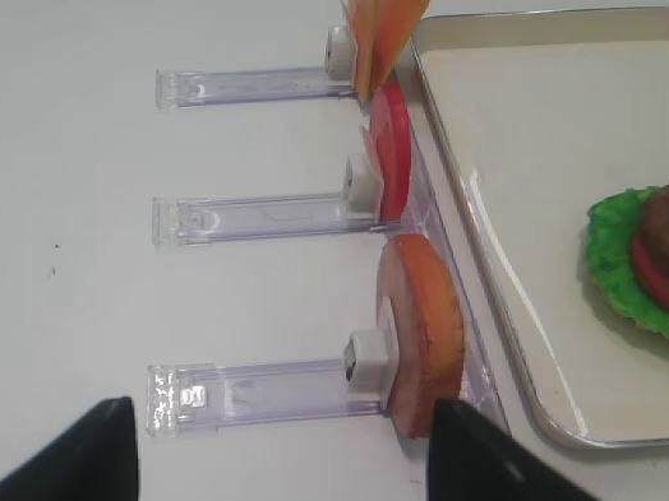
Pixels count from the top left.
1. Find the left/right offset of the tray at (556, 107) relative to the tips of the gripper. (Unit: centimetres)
Right 21.2 cm
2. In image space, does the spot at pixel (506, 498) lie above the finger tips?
No
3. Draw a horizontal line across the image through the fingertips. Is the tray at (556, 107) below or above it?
Above
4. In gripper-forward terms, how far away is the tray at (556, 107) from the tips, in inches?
About 15.2 in
